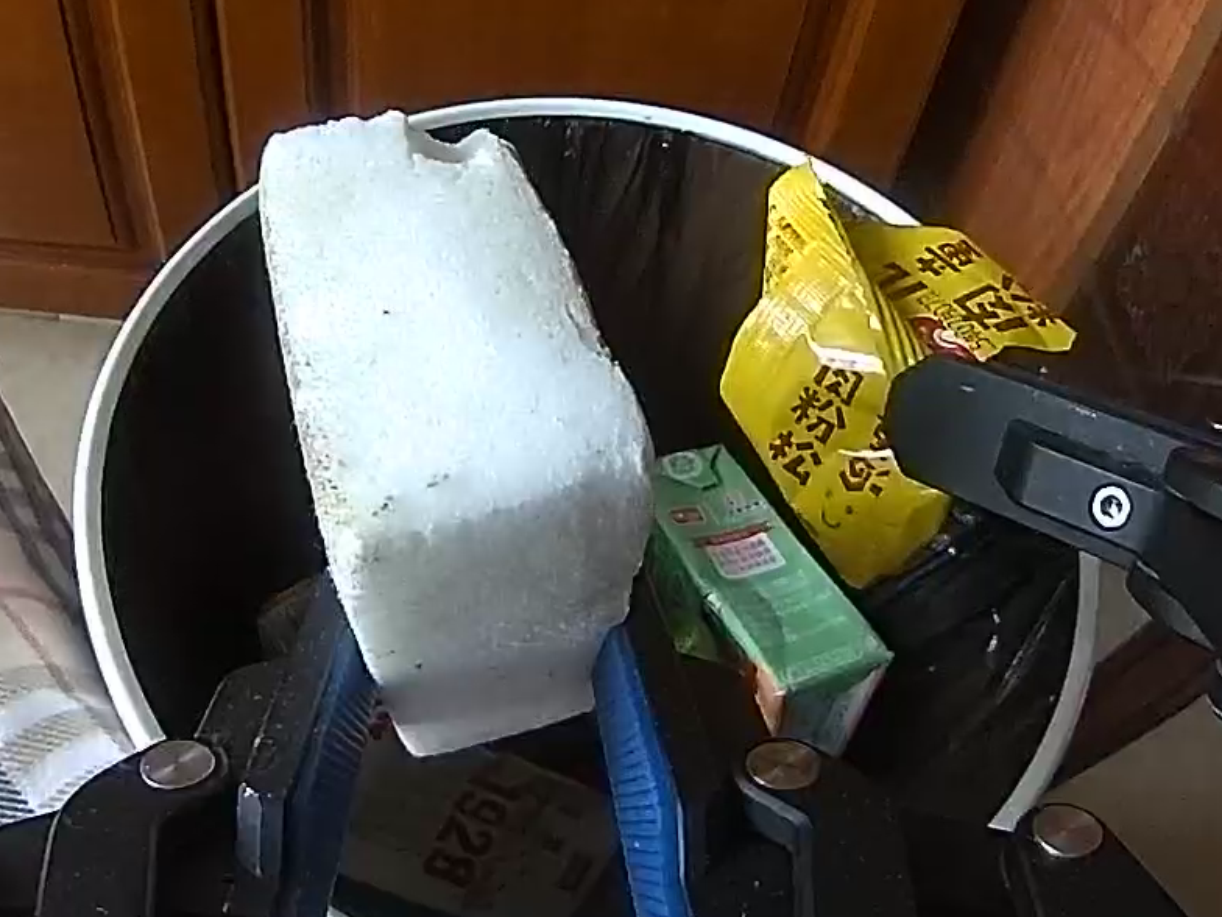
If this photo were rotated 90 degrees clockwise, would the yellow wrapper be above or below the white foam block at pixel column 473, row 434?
Below
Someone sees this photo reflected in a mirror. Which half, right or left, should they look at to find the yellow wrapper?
Left
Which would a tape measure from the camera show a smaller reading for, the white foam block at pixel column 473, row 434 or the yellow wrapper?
The white foam block
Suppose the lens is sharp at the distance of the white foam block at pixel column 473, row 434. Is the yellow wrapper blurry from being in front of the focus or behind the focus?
Behind the focus
